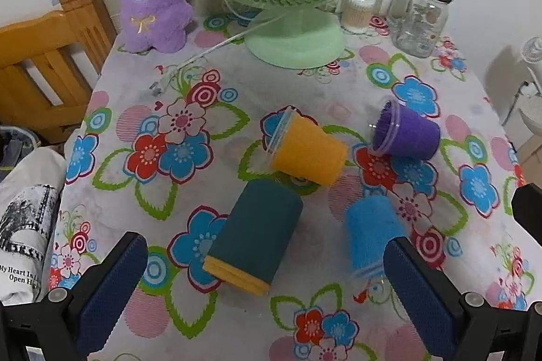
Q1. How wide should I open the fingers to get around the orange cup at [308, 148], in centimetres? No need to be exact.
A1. My estimate is 7cm.

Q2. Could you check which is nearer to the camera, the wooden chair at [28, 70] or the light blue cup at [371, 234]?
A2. I'd say the light blue cup.

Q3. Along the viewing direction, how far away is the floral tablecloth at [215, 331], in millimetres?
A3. Maybe 251mm.

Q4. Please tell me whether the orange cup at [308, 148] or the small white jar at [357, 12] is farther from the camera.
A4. The small white jar, it's more distant.

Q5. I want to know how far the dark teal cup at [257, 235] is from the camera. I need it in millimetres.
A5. Its depth is about 253mm.

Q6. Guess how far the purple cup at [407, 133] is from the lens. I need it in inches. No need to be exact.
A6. Estimated at 12in.

